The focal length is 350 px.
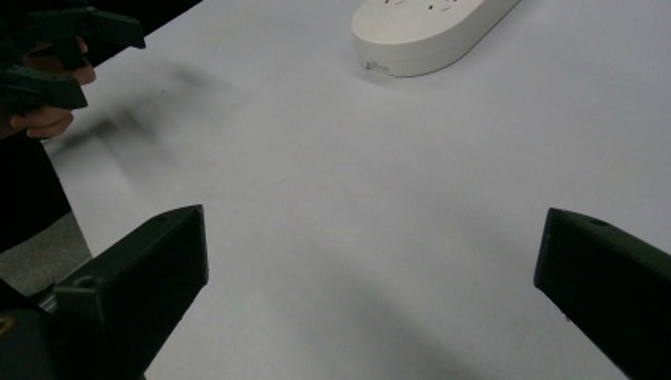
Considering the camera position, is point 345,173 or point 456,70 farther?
point 456,70

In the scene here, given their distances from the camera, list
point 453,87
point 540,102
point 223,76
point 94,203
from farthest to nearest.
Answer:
point 223,76, point 94,203, point 453,87, point 540,102

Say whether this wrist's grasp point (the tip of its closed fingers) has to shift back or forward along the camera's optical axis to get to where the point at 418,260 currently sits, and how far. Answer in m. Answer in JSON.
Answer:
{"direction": "forward", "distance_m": 0.064}

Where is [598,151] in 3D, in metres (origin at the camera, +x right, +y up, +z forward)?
(0.141, 0.021, 0.183)

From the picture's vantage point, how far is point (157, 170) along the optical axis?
0.958ft

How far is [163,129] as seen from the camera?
32.9 cm

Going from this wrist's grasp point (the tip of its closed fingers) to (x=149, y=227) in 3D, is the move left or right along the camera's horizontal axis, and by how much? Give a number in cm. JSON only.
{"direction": "left", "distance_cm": 5.1}

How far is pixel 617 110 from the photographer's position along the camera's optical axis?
0.194m

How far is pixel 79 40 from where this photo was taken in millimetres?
302

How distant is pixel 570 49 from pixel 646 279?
0.750 ft

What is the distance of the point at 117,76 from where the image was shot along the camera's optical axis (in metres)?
0.442

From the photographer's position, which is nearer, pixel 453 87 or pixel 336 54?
pixel 453 87

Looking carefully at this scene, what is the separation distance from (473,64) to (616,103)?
0.093 m

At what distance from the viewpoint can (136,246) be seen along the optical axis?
0.070 metres

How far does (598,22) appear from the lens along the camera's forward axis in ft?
0.790

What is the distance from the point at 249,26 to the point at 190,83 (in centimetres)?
10.8

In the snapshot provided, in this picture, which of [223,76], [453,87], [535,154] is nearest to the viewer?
[535,154]

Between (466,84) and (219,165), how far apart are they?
195 millimetres

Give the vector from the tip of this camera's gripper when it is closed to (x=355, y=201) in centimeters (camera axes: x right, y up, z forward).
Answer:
(0.4, -0.1, 9.9)

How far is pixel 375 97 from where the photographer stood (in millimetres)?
264

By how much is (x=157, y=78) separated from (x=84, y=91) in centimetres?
12.3

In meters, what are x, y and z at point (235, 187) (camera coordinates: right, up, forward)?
(-0.073, 0.002, 0.250)

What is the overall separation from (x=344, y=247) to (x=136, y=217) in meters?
0.172

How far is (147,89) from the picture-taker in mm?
393

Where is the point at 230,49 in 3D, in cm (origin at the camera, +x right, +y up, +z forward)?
(-11.9, 16.0, 39.1)

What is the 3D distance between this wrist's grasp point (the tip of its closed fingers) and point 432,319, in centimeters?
7.9

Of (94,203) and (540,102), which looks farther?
(94,203)
